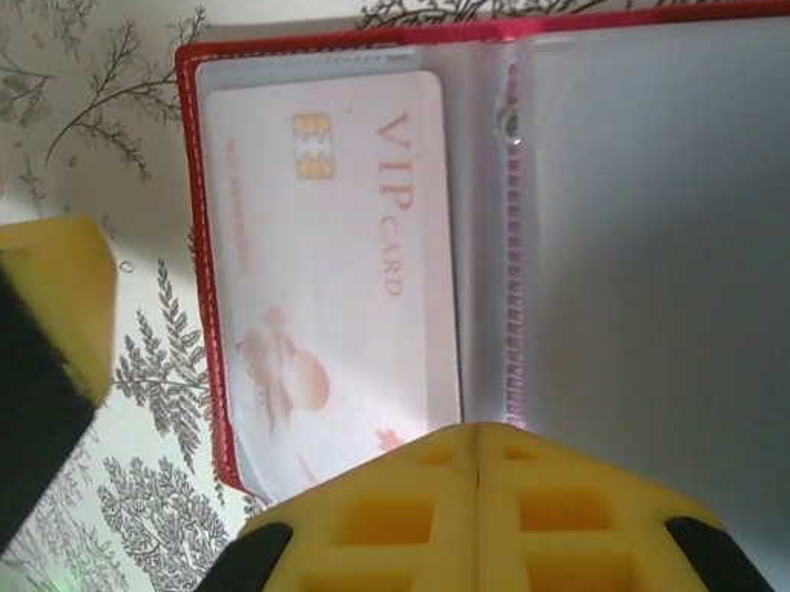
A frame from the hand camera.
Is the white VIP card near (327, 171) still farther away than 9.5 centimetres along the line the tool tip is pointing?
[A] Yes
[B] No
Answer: B
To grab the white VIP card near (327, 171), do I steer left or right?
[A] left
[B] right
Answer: A
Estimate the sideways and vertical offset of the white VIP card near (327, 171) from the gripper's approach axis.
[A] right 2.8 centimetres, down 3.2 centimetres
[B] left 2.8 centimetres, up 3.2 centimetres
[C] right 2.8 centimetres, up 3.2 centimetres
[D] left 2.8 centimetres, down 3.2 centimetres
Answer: B
